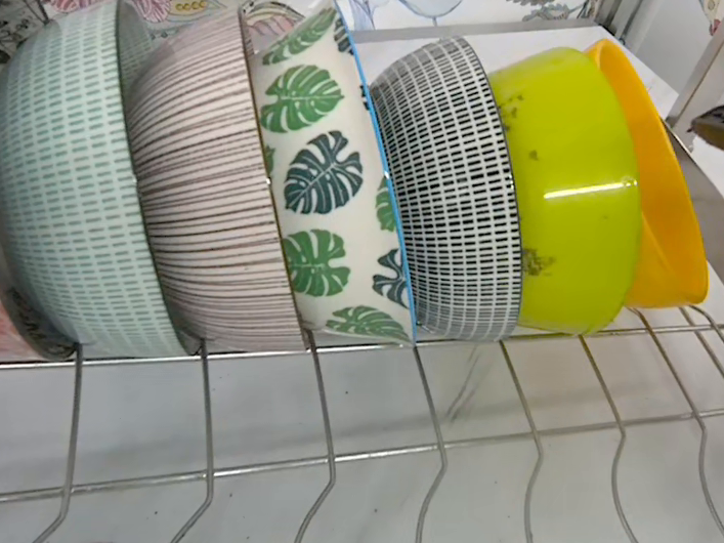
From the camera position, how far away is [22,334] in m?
0.19

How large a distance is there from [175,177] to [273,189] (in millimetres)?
26

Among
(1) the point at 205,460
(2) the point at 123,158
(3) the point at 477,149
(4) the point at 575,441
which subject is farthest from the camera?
(4) the point at 575,441

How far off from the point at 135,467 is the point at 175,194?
116 mm

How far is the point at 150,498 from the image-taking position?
261mm

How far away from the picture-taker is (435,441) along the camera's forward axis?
295mm

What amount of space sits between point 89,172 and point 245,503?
133mm

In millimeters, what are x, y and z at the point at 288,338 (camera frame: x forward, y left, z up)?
(204, 19, -17)

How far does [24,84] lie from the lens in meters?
0.19

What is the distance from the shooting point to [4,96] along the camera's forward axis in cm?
19.3

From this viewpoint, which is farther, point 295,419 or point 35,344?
point 295,419

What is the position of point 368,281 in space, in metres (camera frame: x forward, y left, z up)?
(0.194, -0.003, -0.002)

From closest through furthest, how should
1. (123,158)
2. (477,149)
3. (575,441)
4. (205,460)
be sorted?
(123,158) → (477,149) → (205,460) → (575,441)

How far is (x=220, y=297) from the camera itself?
0.20 meters

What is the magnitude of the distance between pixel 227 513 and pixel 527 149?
0.16 meters

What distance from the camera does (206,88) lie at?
0.19 meters

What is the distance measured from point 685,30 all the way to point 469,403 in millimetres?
483

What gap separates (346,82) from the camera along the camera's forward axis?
0.19 metres

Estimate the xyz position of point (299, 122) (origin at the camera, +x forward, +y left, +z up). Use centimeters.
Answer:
(18.8, 1.6, 3.8)

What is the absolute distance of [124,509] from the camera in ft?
0.84

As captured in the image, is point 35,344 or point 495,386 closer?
point 35,344

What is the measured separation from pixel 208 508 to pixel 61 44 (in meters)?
0.15
